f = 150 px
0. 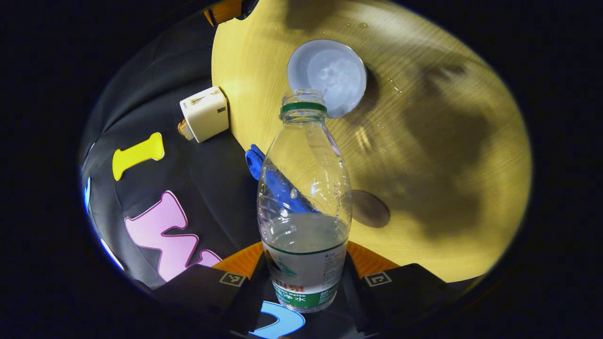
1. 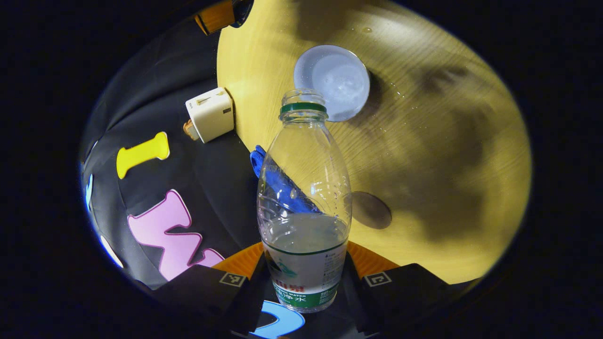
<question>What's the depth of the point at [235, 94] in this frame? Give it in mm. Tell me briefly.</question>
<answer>The scene depth at the point at [235, 94] is 375 mm.</answer>
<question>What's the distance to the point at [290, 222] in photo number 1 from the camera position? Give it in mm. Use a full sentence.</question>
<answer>The depth of the point at [290, 222] in photo number 1 is 78 mm.</answer>
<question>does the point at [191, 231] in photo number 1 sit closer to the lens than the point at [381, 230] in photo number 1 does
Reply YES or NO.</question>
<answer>NO</answer>
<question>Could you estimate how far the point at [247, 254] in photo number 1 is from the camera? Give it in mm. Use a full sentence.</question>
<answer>The distance from the camera to the point at [247, 254] in photo number 1 is 92 mm.</answer>
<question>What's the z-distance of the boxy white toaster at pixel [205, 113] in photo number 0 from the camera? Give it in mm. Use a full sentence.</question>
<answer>The z-distance from the camera to the boxy white toaster at pixel [205, 113] in photo number 0 is 377 mm.</answer>
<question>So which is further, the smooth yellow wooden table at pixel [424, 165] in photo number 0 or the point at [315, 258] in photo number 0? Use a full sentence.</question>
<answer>Of the smooth yellow wooden table at pixel [424, 165] in photo number 0 and the point at [315, 258] in photo number 0, the camera is farther from the smooth yellow wooden table at pixel [424, 165] in photo number 0.</answer>
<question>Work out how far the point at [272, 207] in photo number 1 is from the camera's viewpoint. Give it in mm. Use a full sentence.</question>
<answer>Along the camera's viewing axis, the point at [272, 207] in photo number 1 is 82 mm out.</answer>
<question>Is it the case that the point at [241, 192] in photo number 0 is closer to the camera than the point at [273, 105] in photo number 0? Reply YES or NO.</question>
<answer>NO</answer>
